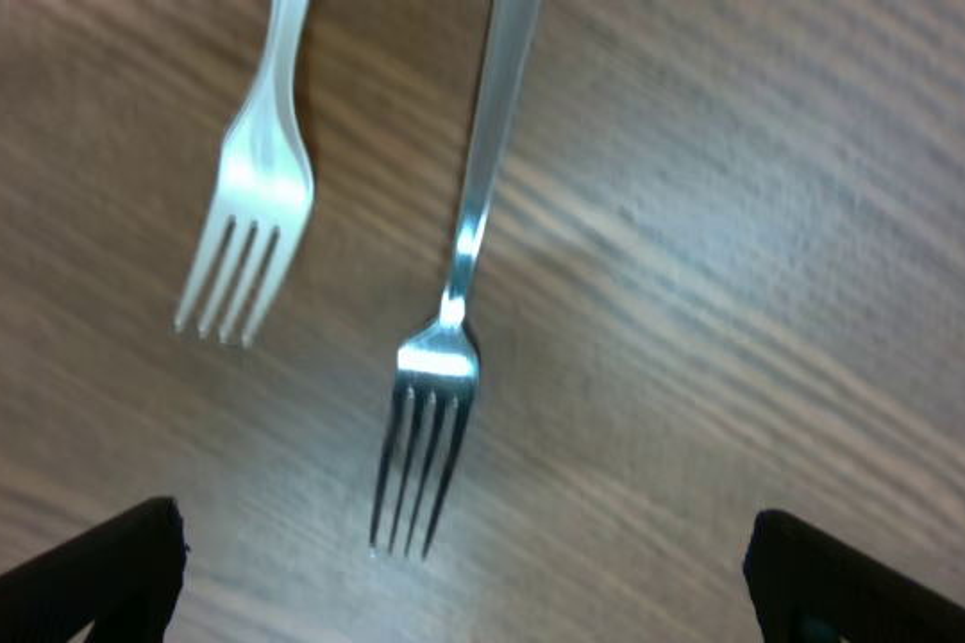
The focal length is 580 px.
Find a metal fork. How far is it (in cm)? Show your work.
Location: (265, 186)
Edges: (220, 160), (313, 185)
Size in the image = √((313 - 220)² + (185 - 160)²) = 96 px
Physical size ≈ 2.6 cm
Distance = focal length × physical size / size in the image = 580 × 2.6 / 96 = 15.7 cm
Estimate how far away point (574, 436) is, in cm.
17.5
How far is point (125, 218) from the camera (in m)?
0.164
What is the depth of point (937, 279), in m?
0.162
